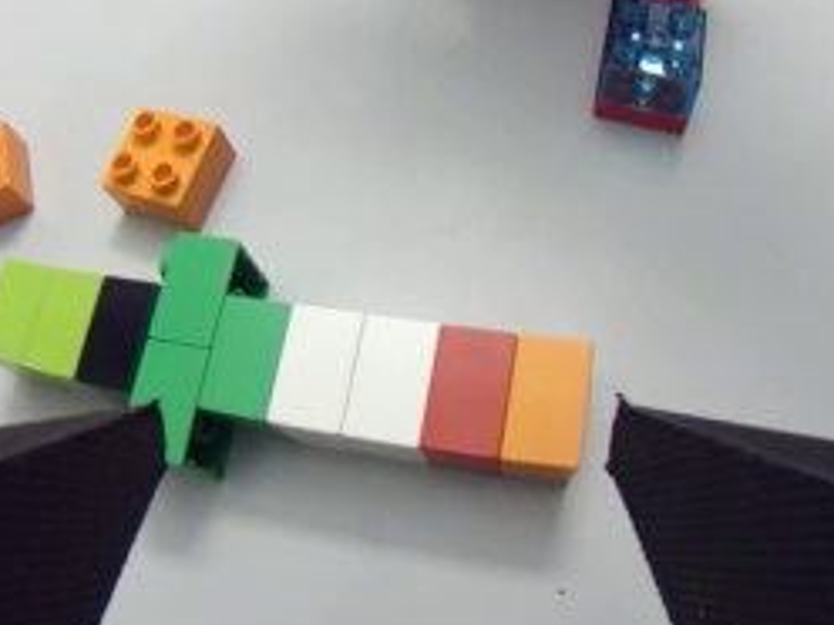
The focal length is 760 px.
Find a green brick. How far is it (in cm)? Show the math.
Pixel: (257, 317)
Edges: (230, 414), (257, 300)
Span in pixels = √((257 − 230)² + (414 − 300)²) = 117 px
Physical span ≈ 3.0 cm
Distance from the camera = focal length × physical span ÷ span in pixels = 760 × 3.0 ÷ 117 = 19.5 cm
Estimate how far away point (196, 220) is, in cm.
24.0
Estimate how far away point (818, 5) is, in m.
0.249
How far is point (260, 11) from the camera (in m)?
0.282
